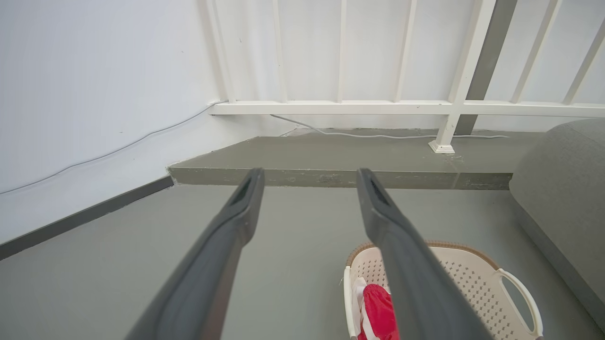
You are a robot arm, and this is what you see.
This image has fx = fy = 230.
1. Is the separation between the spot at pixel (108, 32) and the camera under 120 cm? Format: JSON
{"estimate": true}
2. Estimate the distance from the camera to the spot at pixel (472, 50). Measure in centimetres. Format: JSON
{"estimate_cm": 68.2}
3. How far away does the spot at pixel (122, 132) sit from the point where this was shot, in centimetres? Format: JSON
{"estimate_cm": 71.1}
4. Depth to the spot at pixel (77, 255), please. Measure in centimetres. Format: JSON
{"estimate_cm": 63.3}
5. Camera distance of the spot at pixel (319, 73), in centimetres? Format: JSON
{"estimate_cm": 81.0}
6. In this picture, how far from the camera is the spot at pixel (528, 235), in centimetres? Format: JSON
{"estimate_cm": 58.5}
